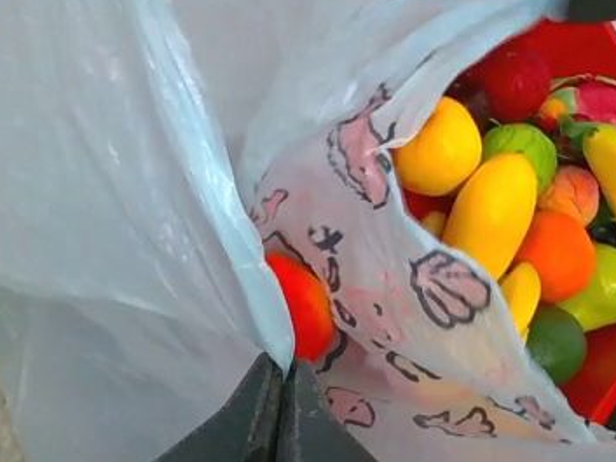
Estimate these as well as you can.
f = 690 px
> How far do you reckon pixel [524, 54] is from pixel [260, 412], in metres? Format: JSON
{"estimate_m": 0.544}
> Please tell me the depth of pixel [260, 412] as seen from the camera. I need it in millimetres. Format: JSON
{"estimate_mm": 107}
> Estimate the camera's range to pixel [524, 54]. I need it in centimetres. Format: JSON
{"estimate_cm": 58.5}
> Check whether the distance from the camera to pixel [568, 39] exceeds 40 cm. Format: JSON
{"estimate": true}
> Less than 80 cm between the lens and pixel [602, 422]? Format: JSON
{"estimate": true}
